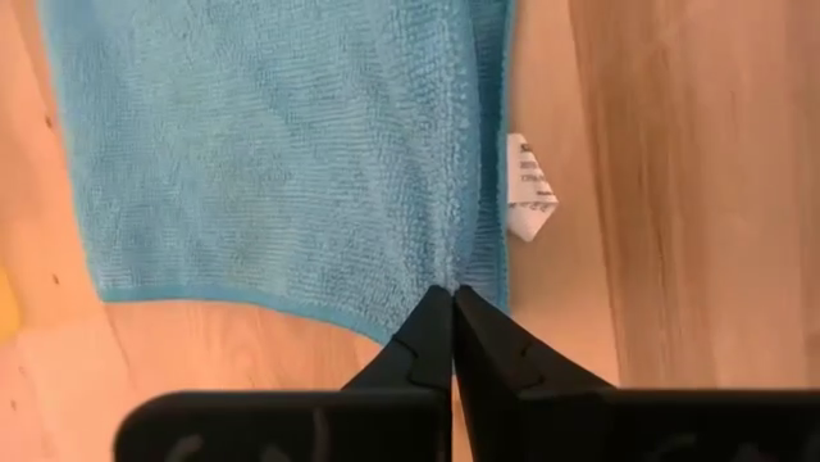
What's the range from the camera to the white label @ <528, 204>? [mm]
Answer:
128 mm.
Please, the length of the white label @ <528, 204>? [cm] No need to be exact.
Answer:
3 cm.
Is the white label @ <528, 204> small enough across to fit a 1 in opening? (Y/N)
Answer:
Y.
